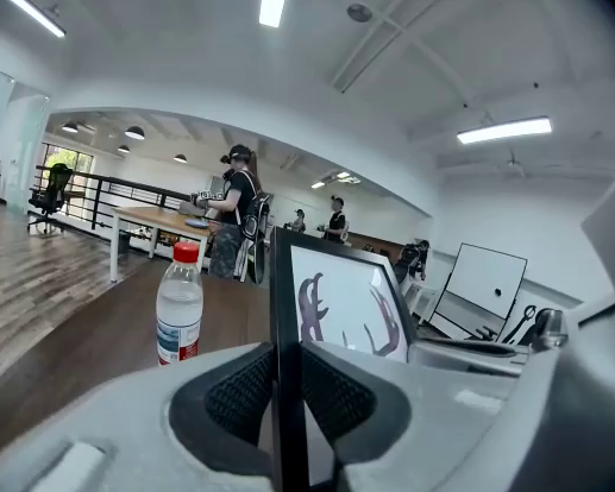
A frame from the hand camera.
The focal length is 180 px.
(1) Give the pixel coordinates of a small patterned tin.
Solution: small patterned tin not found
(2) Any idea how far the spot at (320, 114) is from the spot at (318, 313), in metres?
Solution: 3.07
(3) Point to a black rail, then give the depth in metres.
Solution: (290, 357), 0.10 m
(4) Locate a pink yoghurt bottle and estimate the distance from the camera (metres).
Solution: not in this picture
